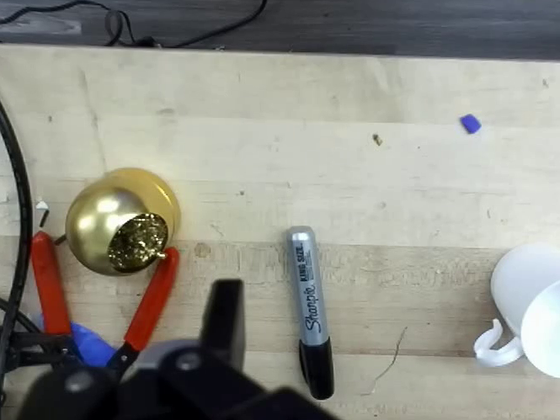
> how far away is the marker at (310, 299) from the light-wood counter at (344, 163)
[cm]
Approximately 10.2 cm.
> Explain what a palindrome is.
A palindrome is a word or phrase that reads the same forwards and backwards, such as "level".
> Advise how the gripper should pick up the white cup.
Grip it gently by its handle or rim so that it doesn't slip or chip.
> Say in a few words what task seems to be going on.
Handling items on a workbench
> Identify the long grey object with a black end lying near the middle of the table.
It is a King Size Sharpie permanent marker.
